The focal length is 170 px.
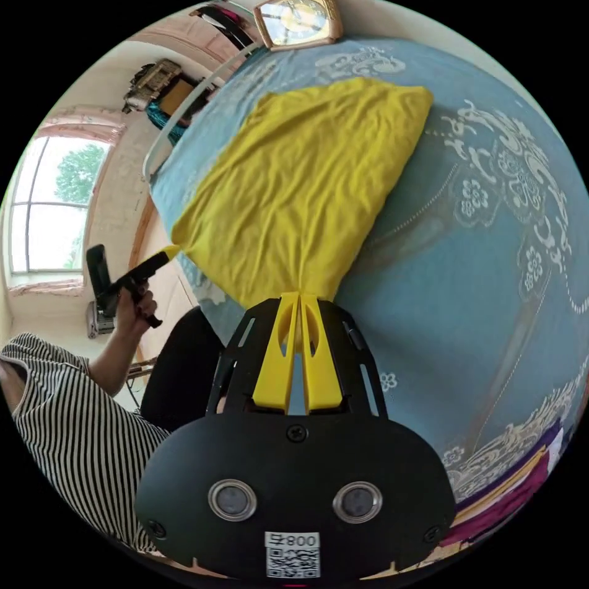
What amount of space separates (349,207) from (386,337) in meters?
0.147

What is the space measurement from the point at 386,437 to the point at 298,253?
19.8cm

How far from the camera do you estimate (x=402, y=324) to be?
0.528 feet

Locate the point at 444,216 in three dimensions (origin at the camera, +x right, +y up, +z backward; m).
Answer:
(0.165, 0.088, -0.137)

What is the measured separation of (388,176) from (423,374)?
223 millimetres

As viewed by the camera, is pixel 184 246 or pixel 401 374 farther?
pixel 184 246

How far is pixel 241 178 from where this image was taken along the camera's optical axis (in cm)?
23.9

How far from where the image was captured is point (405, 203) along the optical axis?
0.159 meters

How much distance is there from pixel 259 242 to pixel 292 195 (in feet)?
0.251

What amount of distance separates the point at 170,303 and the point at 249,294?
1858 mm

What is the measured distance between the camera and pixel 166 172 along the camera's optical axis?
486 mm

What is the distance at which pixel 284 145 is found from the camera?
210 mm

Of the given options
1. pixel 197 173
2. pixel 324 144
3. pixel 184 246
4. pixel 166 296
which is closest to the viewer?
pixel 324 144

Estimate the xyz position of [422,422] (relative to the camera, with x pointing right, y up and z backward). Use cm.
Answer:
(15.3, -15.2, -13.6)

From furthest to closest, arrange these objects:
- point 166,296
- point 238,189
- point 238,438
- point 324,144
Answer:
point 166,296 > point 238,189 > point 324,144 > point 238,438

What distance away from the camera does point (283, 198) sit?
0.214 m

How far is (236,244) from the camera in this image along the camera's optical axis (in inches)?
9.36

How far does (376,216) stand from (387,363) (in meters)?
0.167

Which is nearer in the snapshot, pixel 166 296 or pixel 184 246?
pixel 184 246

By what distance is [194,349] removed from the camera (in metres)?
0.287

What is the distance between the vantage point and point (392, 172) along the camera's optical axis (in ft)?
0.488

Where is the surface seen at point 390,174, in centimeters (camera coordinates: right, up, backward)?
(10.7, 13.5, -15.1)

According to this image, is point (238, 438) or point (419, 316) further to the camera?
point (419, 316)
